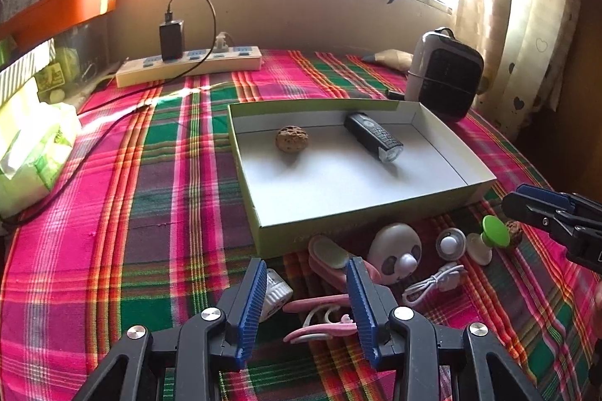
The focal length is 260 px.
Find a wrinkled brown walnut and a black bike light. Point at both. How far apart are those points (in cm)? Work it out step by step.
Wrinkled brown walnut: pixel (292, 138), depth ≈ 21.8 cm
Black bike light: pixel (374, 137), depth ≈ 24.0 cm
Offset in the image plane ≈ 8.0 cm
Depth offset = 24.0 − 21.8 = 2.2 cm
Distance = √(offset in the image plane² + depth offset²) = √(8.0² + 2.2²) = 8.3 cm
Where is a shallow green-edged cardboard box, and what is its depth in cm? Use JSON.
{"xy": [368, 216], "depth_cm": 16.4}
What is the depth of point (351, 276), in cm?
10.6
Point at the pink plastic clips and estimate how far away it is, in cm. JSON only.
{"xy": [322, 316], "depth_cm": 13.2}
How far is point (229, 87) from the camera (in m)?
0.321
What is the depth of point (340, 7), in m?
0.490
